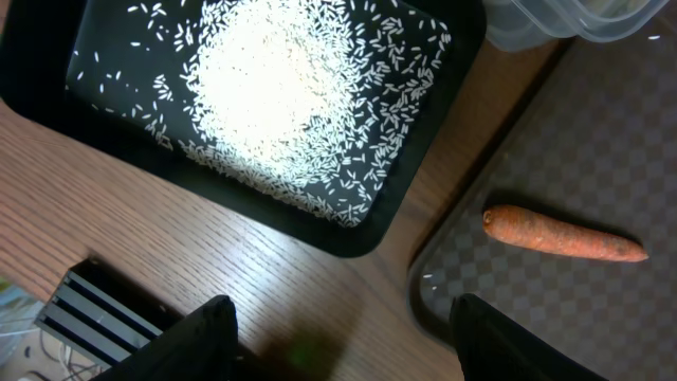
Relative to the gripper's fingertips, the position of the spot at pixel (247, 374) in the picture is lower.
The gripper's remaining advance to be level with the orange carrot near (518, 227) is 5.3 inches.
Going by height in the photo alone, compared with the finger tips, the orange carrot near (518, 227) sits higher.
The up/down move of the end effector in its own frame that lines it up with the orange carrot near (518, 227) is 2.2 inches down.
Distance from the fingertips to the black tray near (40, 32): 10.9 inches.
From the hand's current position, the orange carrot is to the right.
